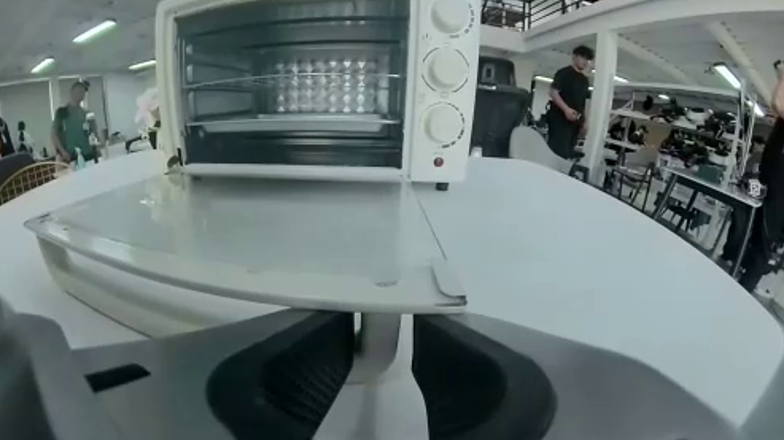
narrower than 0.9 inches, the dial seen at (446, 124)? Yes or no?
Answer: no
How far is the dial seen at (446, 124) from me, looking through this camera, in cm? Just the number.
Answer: 26.9
